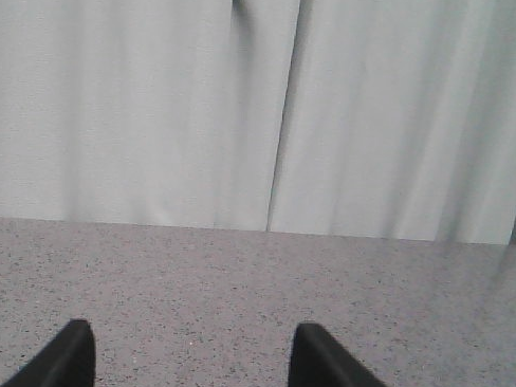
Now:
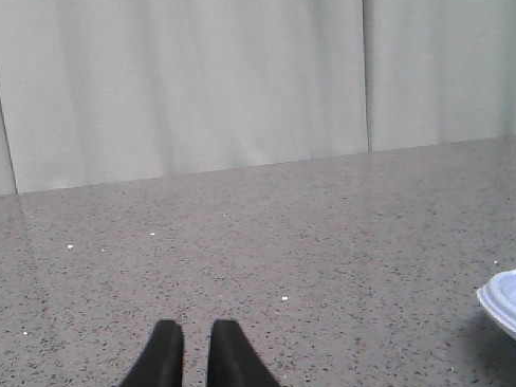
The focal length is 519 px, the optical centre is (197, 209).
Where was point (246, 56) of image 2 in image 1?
[170, 118]
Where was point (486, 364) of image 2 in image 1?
out of view
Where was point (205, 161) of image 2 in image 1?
[110, 208]
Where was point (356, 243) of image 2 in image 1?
[235, 348]
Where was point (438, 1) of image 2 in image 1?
[351, 108]
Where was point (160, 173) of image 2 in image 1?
[60, 214]
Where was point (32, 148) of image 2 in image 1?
out of view
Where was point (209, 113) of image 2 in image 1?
[123, 164]
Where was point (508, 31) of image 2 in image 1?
[405, 145]
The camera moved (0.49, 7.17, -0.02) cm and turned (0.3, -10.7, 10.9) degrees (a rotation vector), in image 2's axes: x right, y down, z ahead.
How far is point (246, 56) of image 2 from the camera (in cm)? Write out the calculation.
Same point in image 1: (170, 118)
Lens distortion: small
Corrected for the turn = (170, 118) rotated by (-0.3, 10.7, -10.9) degrees = (250, 118)
Shift in y = 118 - 56 = 62 px
Pixels from centre = 118 - 209 = -91 px
Depth = (focal length * move down - pixels from centre * move ahead) / shift = (519 * 7.17 - (-91) * (-0.02)) / 62 = (3721.23 - 1.82) / 62 = 3719.41 / 62 = 60.0 cm
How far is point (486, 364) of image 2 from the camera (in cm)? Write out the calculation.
Same point in image 1: out of view, so can't triangulate
Depth ~ 26.0 cm
